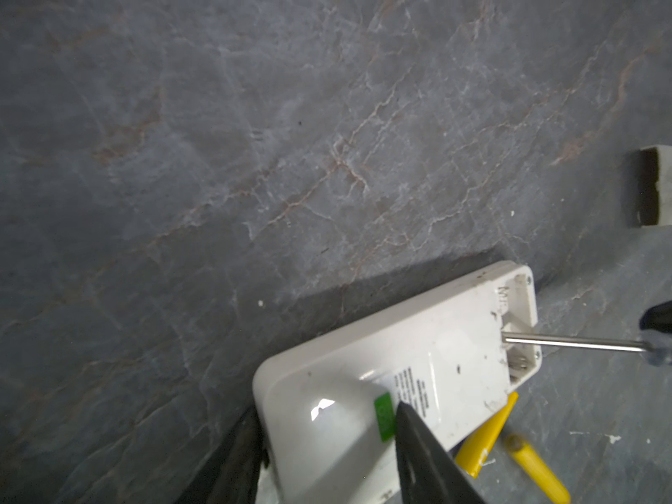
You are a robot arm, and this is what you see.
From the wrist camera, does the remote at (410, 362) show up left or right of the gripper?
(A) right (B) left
(A) right
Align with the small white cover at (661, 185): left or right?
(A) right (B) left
(A) right
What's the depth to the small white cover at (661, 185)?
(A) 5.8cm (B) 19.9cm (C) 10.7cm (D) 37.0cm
(B) 19.9cm
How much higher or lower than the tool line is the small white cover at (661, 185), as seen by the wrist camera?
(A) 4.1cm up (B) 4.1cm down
(A) 4.1cm up
